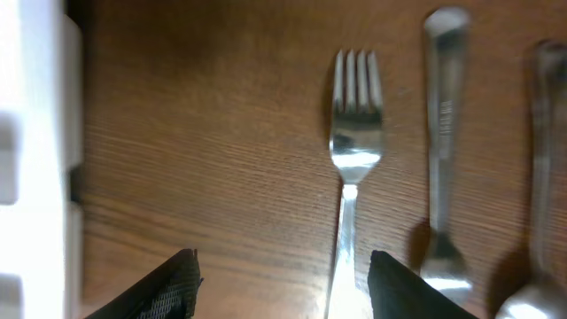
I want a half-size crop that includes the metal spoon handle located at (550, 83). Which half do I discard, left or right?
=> left
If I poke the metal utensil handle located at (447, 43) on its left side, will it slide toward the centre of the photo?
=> no
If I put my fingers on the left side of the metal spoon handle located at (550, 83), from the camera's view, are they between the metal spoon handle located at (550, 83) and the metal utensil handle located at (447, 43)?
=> yes
